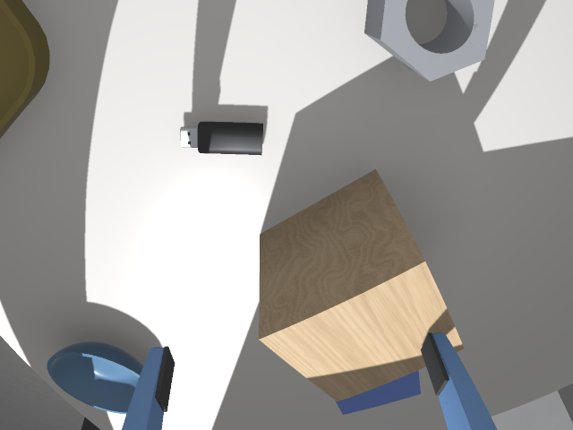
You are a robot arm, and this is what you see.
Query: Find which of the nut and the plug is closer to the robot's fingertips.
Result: I'd say the plug.
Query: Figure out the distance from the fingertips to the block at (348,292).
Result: 29 millimetres, roughly.
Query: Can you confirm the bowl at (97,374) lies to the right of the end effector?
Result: No.
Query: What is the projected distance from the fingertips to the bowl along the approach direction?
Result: Roughly 56 millimetres.
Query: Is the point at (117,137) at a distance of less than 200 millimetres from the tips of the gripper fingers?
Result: Yes.
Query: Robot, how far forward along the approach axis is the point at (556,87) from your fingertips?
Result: 59 millimetres or so.
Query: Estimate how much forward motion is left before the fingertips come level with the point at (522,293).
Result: The point at (522,293): 58 millimetres.
